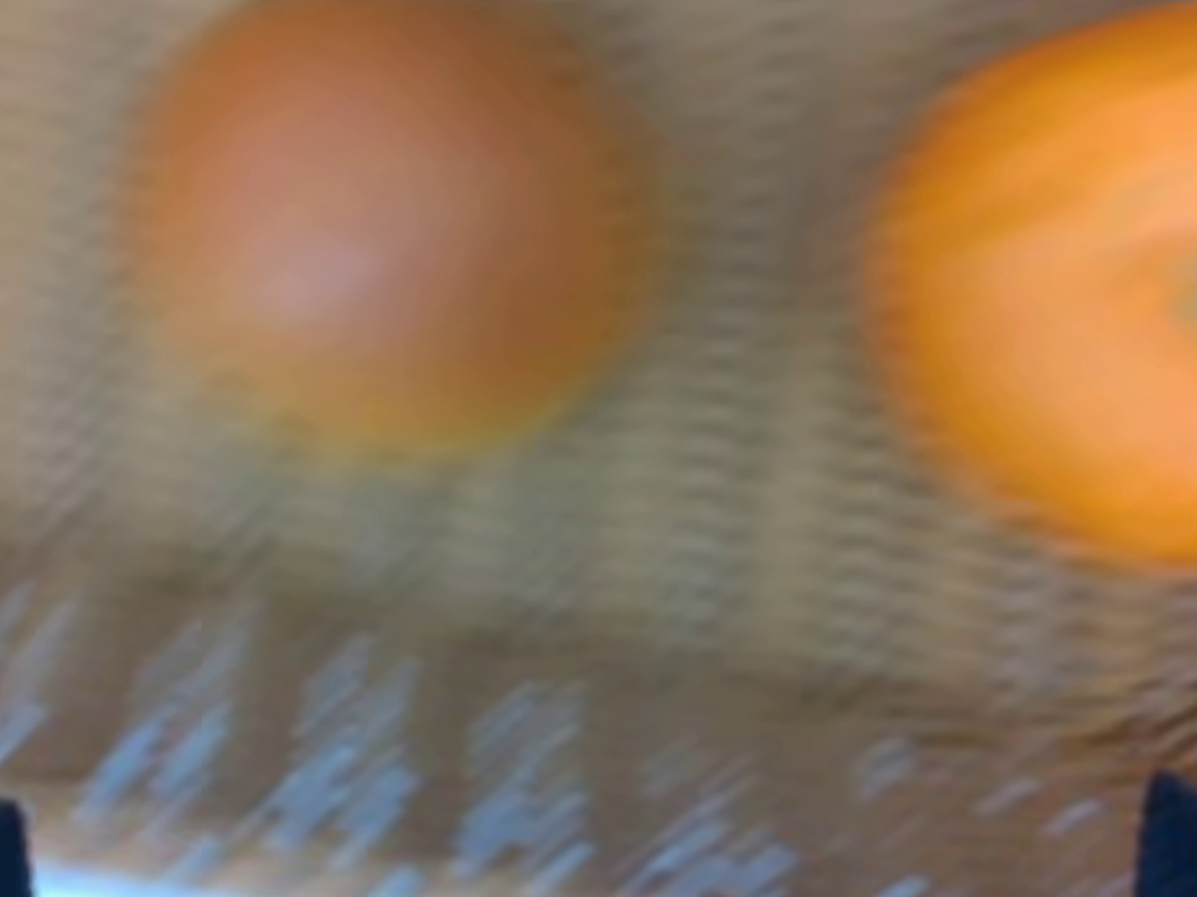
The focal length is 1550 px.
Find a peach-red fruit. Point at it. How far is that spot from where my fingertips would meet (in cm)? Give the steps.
Where the fingertips would meet: pixel (590, 870), depth ≈ 12.0 cm
Peach-red fruit: pixel (381, 213), depth ≈ 19.9 cm
Ahead = object depth − fingertip depth = 19.9 − 12.0 = 7.9 cm
Right of the fingertips ≈ -2.4 cm
Down from the fingertips ≈ -6.4 cm
Total distance = √(ahead² + right² + down²) = √(7.9² + (-2.4)² + (-6.4)²) = 10.4 cm
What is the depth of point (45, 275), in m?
0.25
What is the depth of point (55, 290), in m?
0.25
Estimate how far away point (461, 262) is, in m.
0.20
